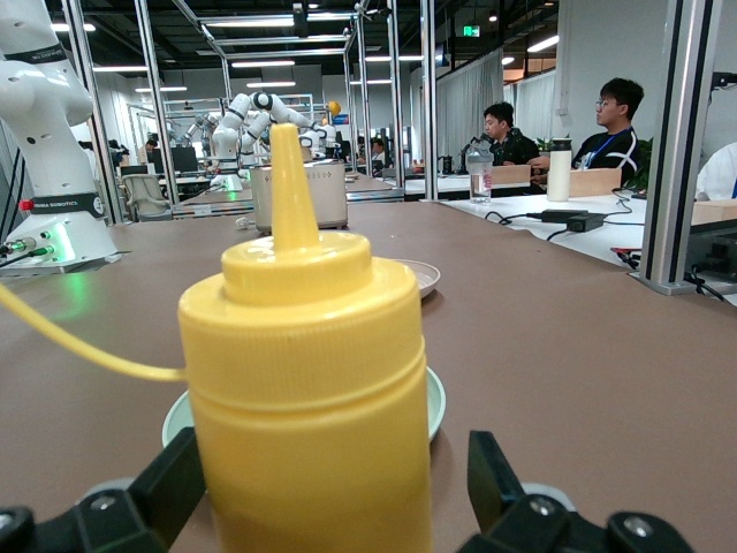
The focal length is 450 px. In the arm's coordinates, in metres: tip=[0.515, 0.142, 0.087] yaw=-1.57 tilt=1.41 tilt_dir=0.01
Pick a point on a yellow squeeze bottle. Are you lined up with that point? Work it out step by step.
Yellow squeeze bottle: at (302, 404)
Spot straight below the gripper: below the picture
Error right in the picture ≈ 0.000 m
Error up in the picture ≈ -0.060 m (as if seen from straight overhead; perspective puts the point's pixel above the landing spot)
Picture right, in the arm's axes = (cos(yaw), sin(yaw)) = (cos(-1.57), sin(-1.57)) = (0.001, -1.000)
Picture up, in the arm's axes = (-sin(yaw), cos(yaw)) = (1.000, 0.001)
Move = error right · picture right + error up · picture up = 0.000 · (0.001, -1.000) + (-0.060) · (1.000, 0.001) = (-0.060, 0.000) m
Target = tip + move = (0.515, 0.142) + (-0.060, 0.000) = (0.455, 0.142) m
Distance to move = √((-0.060)² + 0.000²) = 0.060 m
Lined up (within 0.02 m)? 0.060 ≥ 0.02, so no
